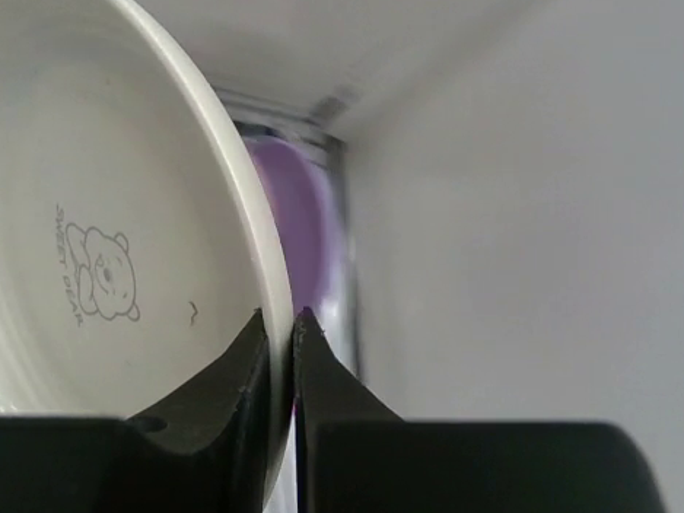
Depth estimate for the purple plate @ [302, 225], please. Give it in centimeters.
45.7 centimeters.

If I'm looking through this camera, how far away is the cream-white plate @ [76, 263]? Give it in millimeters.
196 millimeters.

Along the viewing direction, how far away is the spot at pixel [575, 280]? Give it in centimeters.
48.4 centimeters.

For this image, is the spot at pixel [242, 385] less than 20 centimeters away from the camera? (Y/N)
Y.

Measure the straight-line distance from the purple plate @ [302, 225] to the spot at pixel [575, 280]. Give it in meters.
0.231 meters.

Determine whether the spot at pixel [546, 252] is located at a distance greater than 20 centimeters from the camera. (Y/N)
Y.

